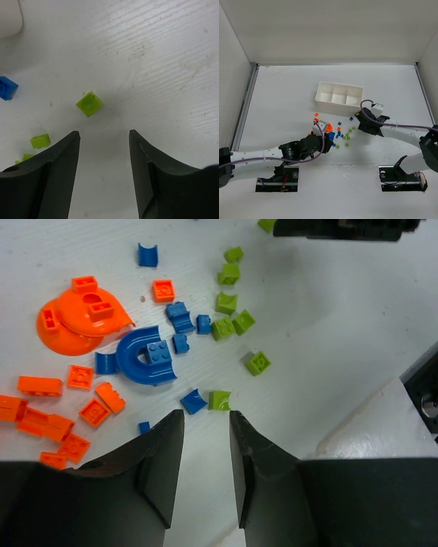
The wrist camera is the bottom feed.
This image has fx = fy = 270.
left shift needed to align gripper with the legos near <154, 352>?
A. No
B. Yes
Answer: B. Yes
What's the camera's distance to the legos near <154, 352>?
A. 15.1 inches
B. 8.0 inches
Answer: B. 8.0 inches
